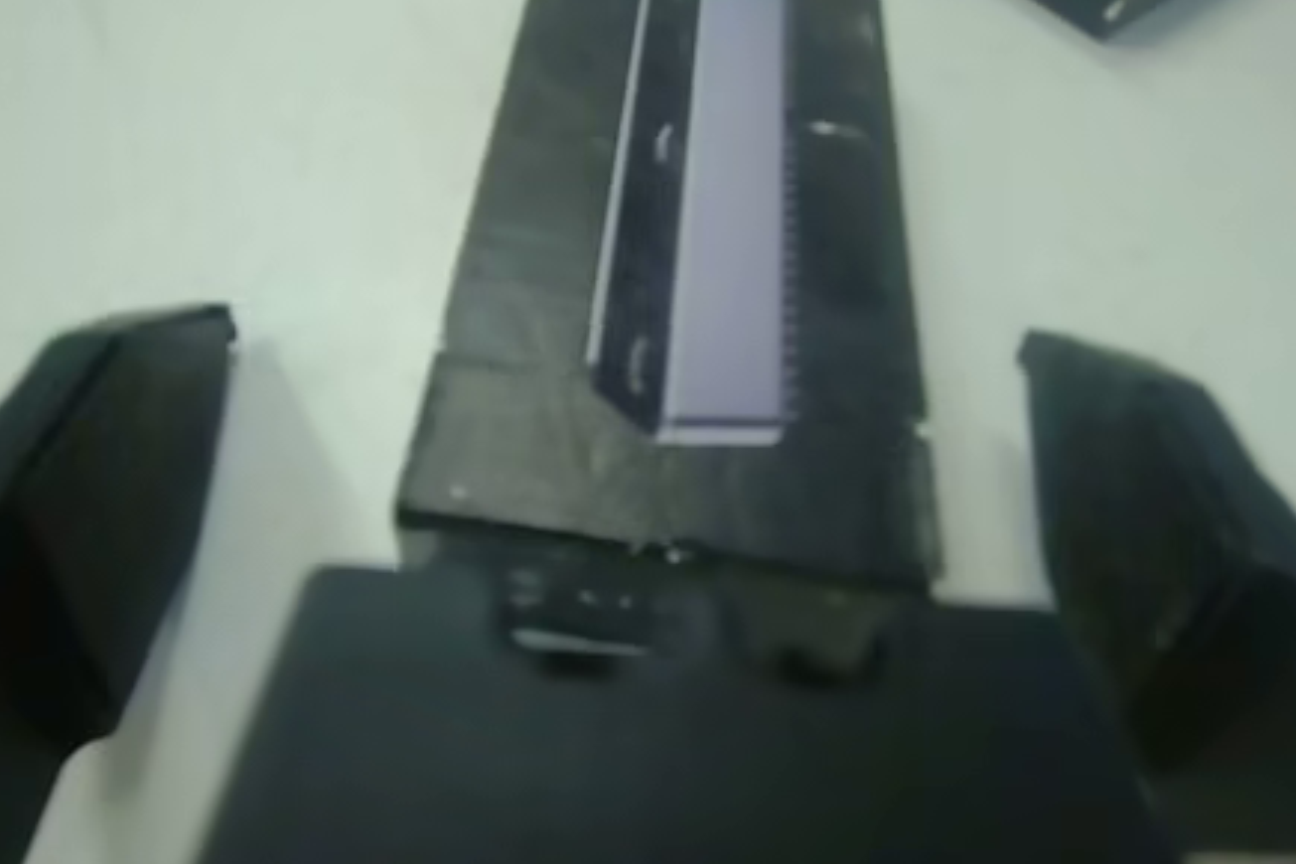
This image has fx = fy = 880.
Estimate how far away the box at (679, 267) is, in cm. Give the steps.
Actual size ≈ 5.3 cm
Endpoints: (472, 223), (912, 318)
Size in the image = √((912 - 472)² + (318 - 223)²) = 450 px
Distance from the camera = focal length × actual size / size in the image = 880 × 5.3 / 450 = 10.4 cm
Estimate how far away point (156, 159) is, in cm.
13.4
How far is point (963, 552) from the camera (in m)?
0.114
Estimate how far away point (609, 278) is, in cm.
10.2
